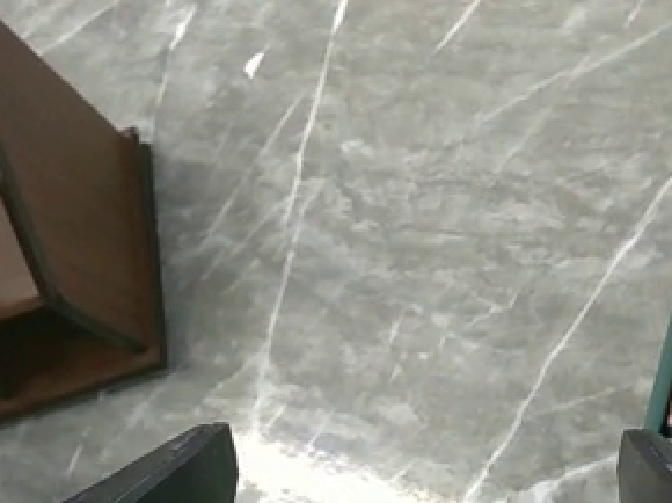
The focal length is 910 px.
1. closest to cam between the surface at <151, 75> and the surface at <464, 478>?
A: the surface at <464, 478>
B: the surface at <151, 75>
A
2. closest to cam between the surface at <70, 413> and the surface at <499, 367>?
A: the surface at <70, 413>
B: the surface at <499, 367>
B
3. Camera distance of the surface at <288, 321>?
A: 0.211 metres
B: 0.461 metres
B
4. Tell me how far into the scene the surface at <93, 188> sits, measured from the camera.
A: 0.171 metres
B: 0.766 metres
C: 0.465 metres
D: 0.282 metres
C
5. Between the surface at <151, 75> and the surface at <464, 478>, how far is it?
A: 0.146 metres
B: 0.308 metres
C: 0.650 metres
B
